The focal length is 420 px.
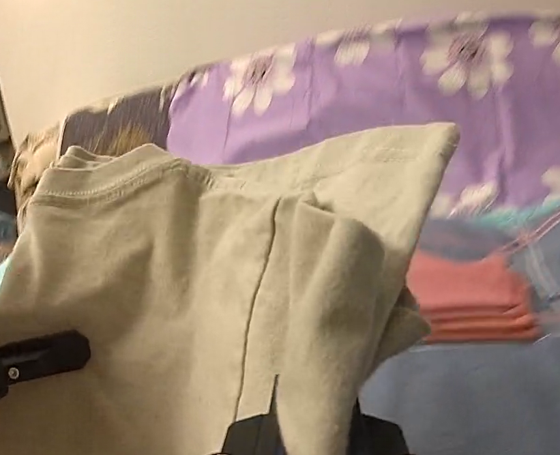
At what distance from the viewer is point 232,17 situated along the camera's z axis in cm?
125.7

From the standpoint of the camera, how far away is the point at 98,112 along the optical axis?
1.423 meters

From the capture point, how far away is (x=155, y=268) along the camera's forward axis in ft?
0.579

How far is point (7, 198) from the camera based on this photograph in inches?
113.85

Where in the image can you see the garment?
[202, 282]

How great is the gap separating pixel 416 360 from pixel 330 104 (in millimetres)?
877

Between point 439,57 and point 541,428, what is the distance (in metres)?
1.002

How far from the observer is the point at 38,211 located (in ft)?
0.588

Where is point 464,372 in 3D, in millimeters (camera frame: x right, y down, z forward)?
(150, 116, 303)

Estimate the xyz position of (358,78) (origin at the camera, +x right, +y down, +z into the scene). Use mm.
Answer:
(204, -405, 1070)

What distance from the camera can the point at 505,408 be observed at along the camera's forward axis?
0.249 m

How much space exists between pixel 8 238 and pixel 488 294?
57.32 inches

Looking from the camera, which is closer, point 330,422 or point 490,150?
point 330,422

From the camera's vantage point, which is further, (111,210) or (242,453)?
(111,210)

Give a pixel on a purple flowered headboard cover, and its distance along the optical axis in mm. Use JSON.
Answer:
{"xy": [481, 92], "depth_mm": 944}

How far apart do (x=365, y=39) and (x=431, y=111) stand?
287mm

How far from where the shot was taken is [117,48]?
1423mm

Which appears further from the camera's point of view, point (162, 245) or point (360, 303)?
point (162, 245)

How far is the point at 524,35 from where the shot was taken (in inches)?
35.64
